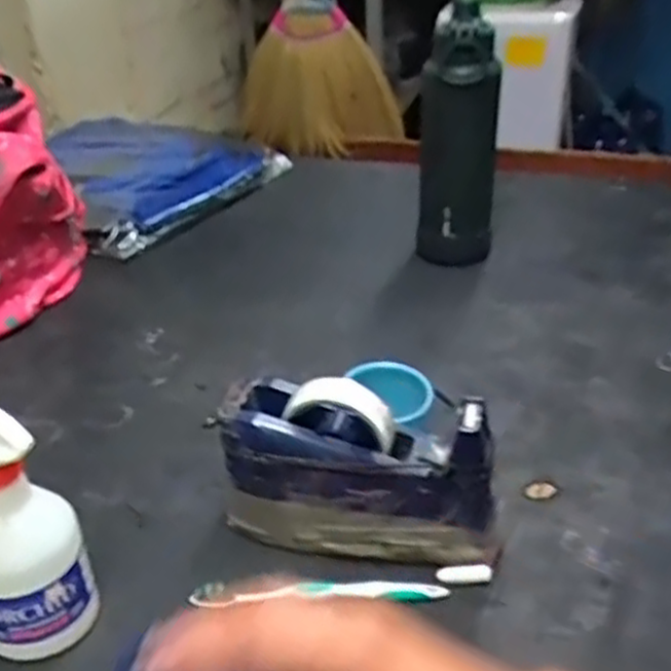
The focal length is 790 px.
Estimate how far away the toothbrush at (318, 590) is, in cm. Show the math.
Edge pixels: (189, 595), (450, 590)
Real size parallel to the image plane ≈ 18.6 cm
Size in pixels = sqrt((450 - 189)^2 + (595 - 590)^2) = 261 px
Distance = focal length * real size / size in pixels = 790 * 18.6 / 261 = 56.3 cm
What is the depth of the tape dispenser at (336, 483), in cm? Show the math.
Edge pixels: (205, 425), (493, 455)
Real size parallel to the image plane ≈ 21.5 cm
Size in pixels = sqrt((493 - 205)^2 + (455 - 425)^2) = 290 px
Distance = focal length * real size / size in pixels = 790 * 21.5 / 290 = 58.6 cm
